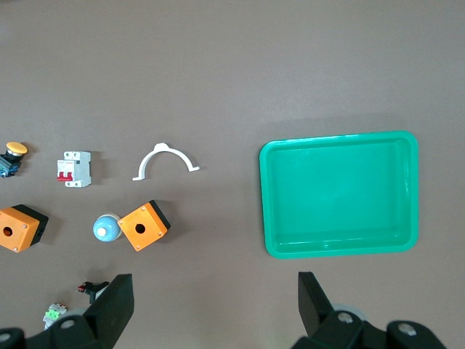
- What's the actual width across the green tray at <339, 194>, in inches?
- 13.1in or so.
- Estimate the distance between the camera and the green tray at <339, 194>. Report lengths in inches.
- Maybe 24.7in.
